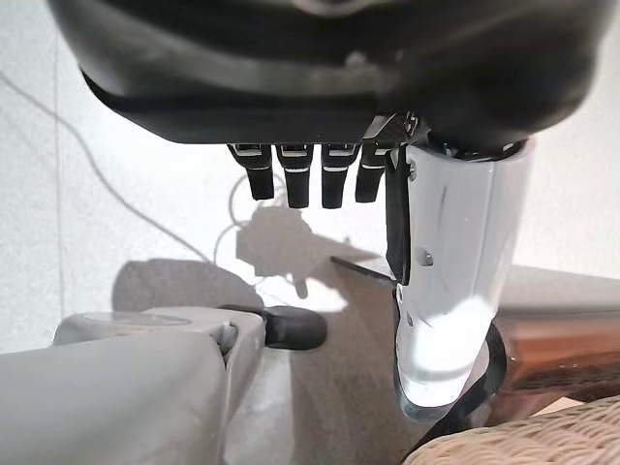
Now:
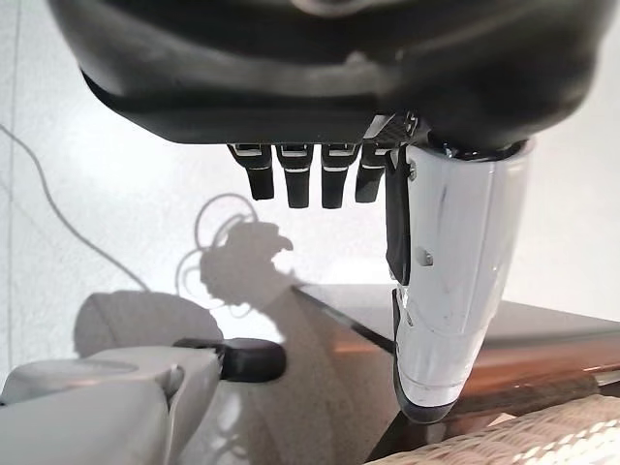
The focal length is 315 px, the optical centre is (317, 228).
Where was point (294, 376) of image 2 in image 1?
[335, 346]
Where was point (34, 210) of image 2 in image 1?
[80, 176]
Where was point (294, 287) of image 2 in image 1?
[333, 258]
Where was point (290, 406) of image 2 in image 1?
[330, 376]
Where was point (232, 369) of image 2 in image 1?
[275, 336]
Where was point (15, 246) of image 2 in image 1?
[63, 211]
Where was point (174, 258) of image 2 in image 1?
[215, 224]
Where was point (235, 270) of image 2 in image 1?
[275, 238]
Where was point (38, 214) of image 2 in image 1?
[84, 180]
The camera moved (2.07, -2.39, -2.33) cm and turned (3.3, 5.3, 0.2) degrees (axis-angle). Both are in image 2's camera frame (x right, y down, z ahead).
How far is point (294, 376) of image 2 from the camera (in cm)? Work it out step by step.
Same point in image 1: (335, 346)
Lens distortion: small
With the camera's turn undone = (335, 346) rotated by (-3.3, -5.3, -0.2) degrees = (306, 367)
Parallax in x = 306 - 294 = 12 px
Pixels from centre = 306 - 317 = -11 px
Depth = (focal length * move right - pixels from centre * move ahead) / parallax = (315 * 2.07 - (-11) * (-2.33)) / 12 = (652.05 - 25.63) / 12 = 626.42 / 12 = 52.2 cm
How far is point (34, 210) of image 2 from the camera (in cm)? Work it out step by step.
Same point in image 1: (80, 176)
Lens distortion: small
With the camera's turn undone = (80, 176) rotated by (-3.3, -5.3, -0.2) degrees = (33, 192)
Parallax in y = 192 - 210 = -18 px
Pixels from centre = 192 - 228 = -36 px
Depth = (focal length * move down - pixels from centre * move ahead) / parallax = (315 * (-2.39) - (-36) * (-2.33)) / (-18) = (-752.85 - 83.88) / (-18) = -836.73 / (-18) = 46.5 cm
